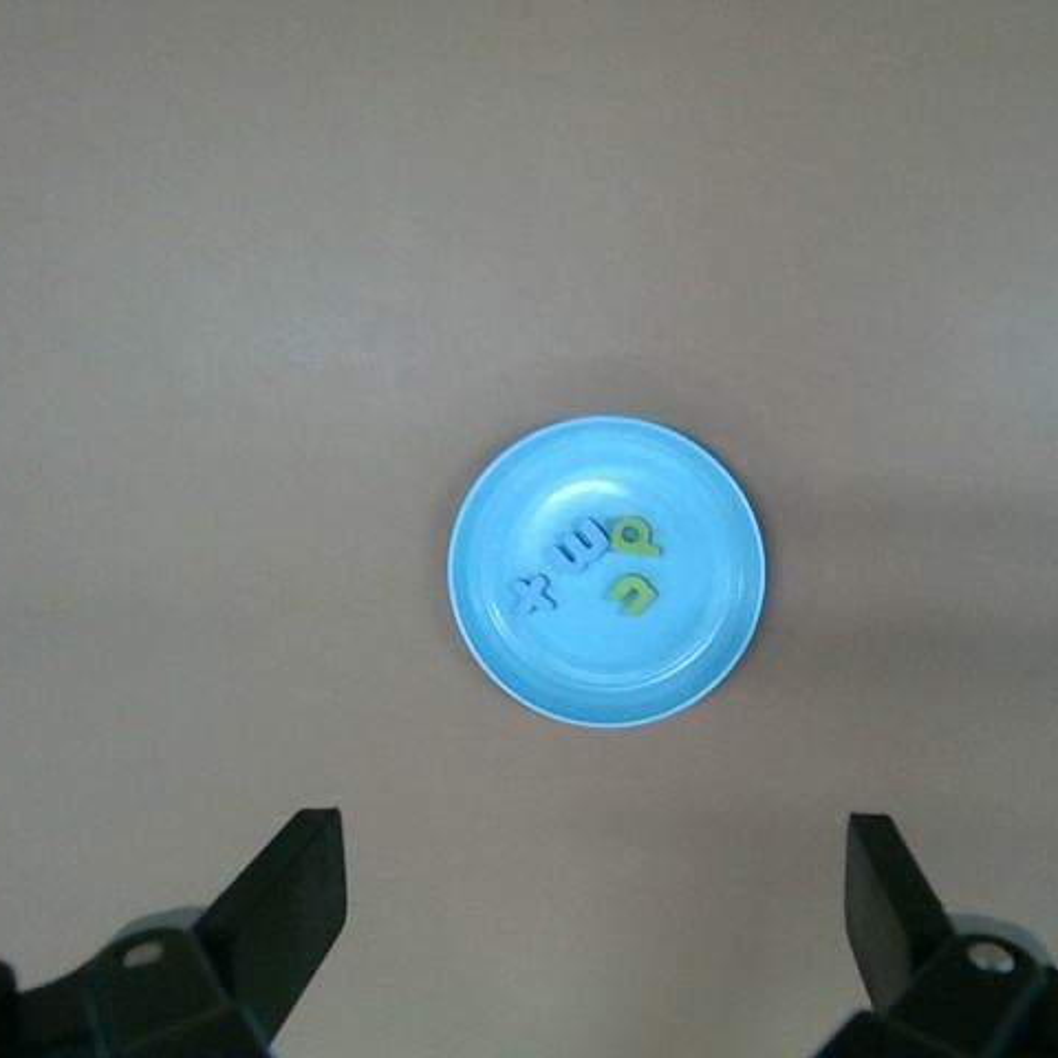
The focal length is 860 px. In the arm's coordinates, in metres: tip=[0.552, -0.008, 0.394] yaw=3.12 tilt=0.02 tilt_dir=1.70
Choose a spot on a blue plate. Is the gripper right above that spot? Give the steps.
Blue plate: pixel (605, 545)
Spot straight below the gripper: (631, 569)
Error right in the picture ≈ -0.017 m
Error up in the picture ≈ 0.016 m
Picture right, in the arm's axes = (cos(yaw), sin(yaw)) = (cos(3.12), sin(3.12)) = (-1.000, 0.022)
Picture up, in the arm's axes = (-sin(yaw), cos(yaw)) = (-0.022, -1.000)
Move = error right × picture right + error up × picture up = -0.017 × (-1.000, 0.022) + 0.016 × (-0.022, -1.000) = (0.017, -0.016) m
Goal = tip + move = (0.552, -0.008) + (0.017, -0.016) = (0.569, -0.024) m
Distance to move = √(0.017² + (-0.016)²) = 0.023 m
Lined up (within 0.02 m)? 0.023 ≥ 0.02, so no
